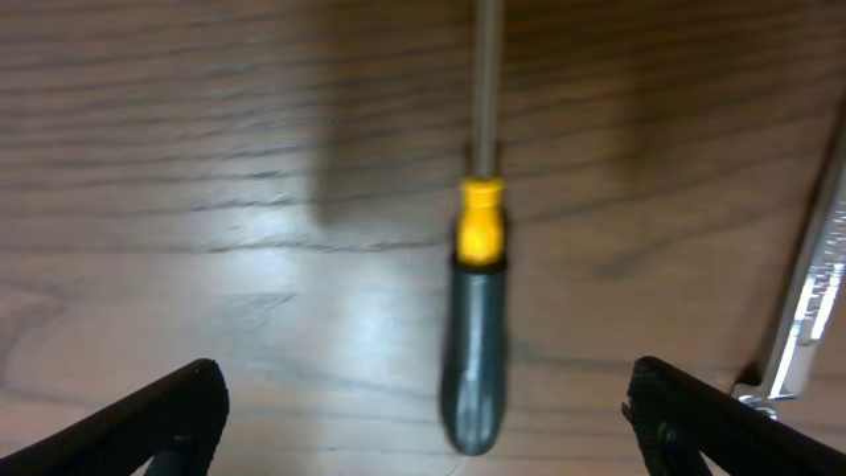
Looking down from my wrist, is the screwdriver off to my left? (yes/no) No.
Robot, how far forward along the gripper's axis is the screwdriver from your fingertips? Close to 33 millimeters.
